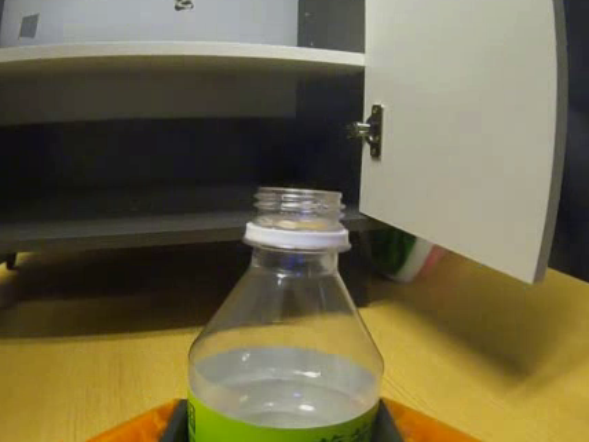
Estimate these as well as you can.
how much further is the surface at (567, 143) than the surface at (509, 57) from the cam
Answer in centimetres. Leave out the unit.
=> 69.3
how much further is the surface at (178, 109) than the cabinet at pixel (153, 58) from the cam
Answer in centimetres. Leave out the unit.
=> 23.2
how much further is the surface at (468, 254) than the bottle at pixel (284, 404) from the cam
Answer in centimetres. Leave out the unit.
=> 23.0
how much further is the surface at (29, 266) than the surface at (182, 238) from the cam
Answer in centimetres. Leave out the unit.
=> 12.9
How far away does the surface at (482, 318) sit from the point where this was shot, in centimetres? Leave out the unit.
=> 49.6
